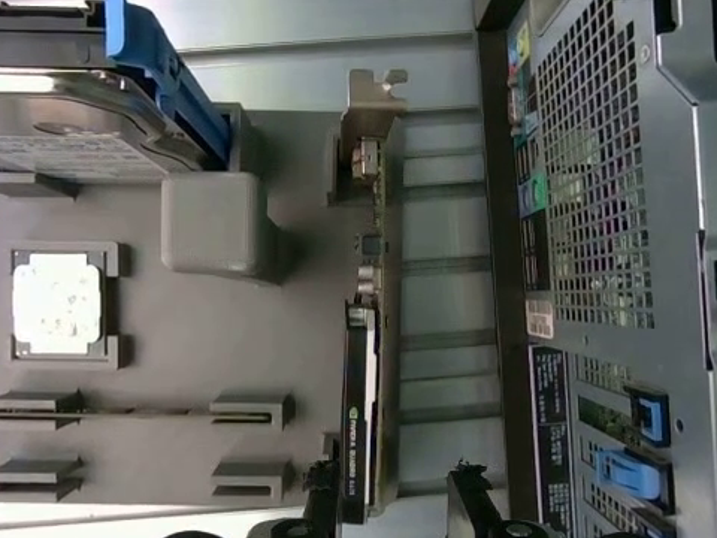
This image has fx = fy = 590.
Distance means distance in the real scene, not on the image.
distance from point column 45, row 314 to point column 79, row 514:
11.3 cm
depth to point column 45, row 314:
29.2 cm
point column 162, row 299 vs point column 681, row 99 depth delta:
15.5 cm
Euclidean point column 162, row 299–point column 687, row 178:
24.8 cm
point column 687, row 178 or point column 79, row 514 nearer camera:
Point column 687, row 178
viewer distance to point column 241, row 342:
30.8 cm
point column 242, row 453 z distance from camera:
30.5 cm
